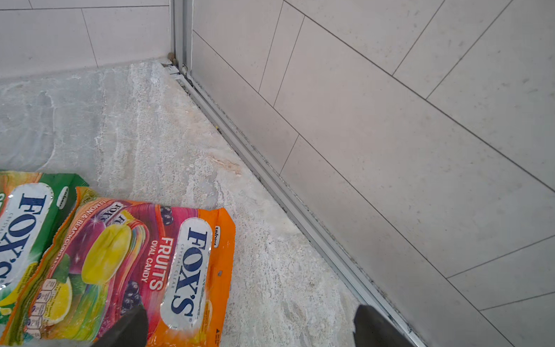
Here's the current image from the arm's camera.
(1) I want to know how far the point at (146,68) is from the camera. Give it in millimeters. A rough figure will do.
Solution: 408 mm
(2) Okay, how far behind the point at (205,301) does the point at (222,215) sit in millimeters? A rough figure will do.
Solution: 56 mm
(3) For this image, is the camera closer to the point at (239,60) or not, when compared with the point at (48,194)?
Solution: no
